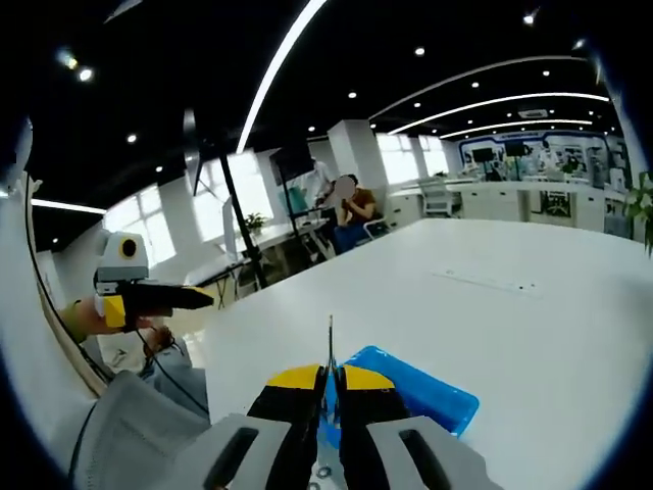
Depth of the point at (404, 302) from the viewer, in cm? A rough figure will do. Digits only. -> 43
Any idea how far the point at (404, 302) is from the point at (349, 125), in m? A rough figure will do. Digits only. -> 3.73
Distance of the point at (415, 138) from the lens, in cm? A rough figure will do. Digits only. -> 507
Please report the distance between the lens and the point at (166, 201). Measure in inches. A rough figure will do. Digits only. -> 125
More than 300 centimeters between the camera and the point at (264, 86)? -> nope
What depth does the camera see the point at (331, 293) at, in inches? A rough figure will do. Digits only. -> 22
